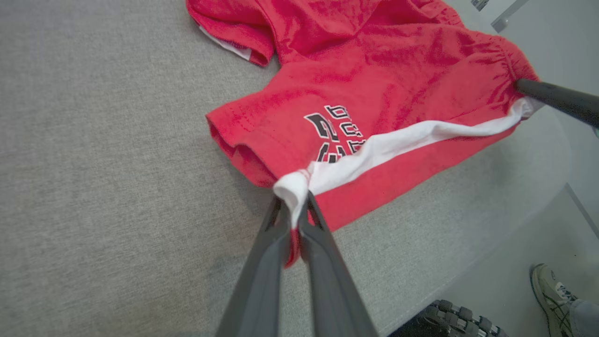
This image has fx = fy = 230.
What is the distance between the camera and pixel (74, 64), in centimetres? 15.3 centimetres.
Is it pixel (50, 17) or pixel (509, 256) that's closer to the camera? Pixel (50, 17).
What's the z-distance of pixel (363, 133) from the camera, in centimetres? 17.2 centimetres.
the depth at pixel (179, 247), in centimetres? 14.0 centimetres.
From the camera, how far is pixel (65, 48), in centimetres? 15.5 centimetres.
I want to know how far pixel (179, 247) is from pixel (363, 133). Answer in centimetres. 14.5 centimetres.
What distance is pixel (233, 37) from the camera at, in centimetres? 18.9 centimetres.
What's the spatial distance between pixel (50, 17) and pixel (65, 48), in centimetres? 3.7 centimetres.
